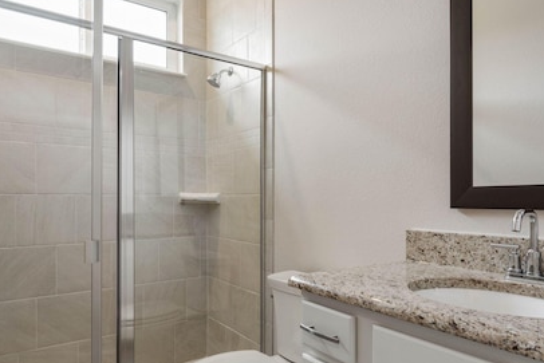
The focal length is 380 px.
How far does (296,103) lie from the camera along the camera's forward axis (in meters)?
2.01

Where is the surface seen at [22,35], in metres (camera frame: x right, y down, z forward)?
(-0.93, -0.54, 1.51)

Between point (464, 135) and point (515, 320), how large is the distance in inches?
28.3

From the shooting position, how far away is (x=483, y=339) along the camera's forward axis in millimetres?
620

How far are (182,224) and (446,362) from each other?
162 cm

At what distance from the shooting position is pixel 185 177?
2.10 metres

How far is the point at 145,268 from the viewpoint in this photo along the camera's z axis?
1939 millimetres

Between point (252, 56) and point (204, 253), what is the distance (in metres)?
1.20

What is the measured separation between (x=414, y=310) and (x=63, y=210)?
4.33 feet

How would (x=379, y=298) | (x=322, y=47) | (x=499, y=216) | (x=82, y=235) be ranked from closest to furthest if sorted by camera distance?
(x=379, y=298) < (x=499, y=216) < (x=82, y=235) < (x=322, y=47)

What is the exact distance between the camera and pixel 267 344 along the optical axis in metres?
2.14

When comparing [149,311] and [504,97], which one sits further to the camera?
[149,311]

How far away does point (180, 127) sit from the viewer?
2093 millimetres

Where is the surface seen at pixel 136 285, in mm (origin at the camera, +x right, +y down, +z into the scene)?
(-675, 525, 1906)

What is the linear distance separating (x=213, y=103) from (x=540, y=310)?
1779 mm

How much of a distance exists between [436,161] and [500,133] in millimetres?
218

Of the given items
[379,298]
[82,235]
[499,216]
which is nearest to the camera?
[379,298]

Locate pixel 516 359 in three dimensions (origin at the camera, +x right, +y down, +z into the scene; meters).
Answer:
(0.40, 0.29, 0.60)

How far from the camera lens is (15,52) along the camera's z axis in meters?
1.51

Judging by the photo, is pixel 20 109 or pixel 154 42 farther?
pixel 154 42

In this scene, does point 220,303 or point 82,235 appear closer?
point 82,235

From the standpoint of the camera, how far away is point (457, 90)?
1255 mm

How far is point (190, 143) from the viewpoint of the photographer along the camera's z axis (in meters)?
2.13
